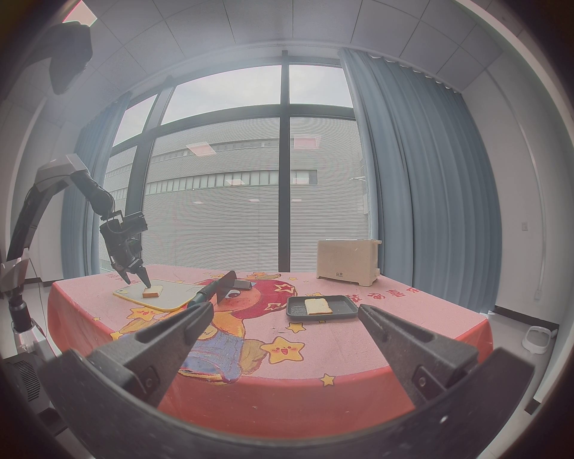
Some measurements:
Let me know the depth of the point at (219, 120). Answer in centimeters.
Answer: 113.2
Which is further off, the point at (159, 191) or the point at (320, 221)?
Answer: point at (159, 191)
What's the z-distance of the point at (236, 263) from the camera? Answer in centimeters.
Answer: 108.6
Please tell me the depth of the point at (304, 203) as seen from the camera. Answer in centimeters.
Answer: 104.7
